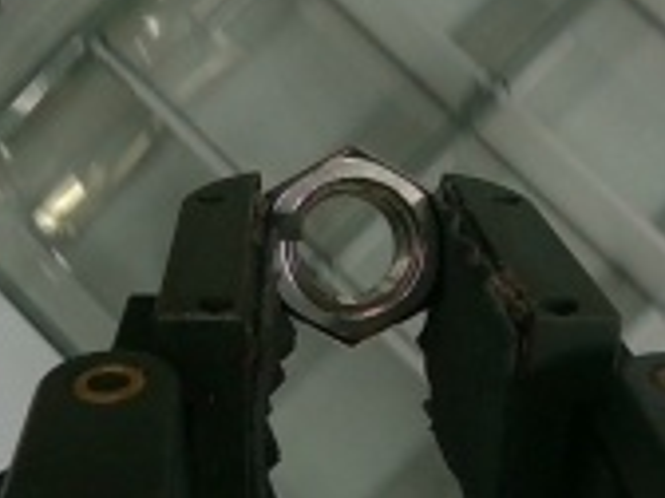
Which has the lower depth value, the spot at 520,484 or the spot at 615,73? the spot at 520,484
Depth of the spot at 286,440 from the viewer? 206mm
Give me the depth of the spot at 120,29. 199mm
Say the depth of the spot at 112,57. 194mm
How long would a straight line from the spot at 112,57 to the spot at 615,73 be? 117mm
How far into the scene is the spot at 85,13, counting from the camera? 180mm
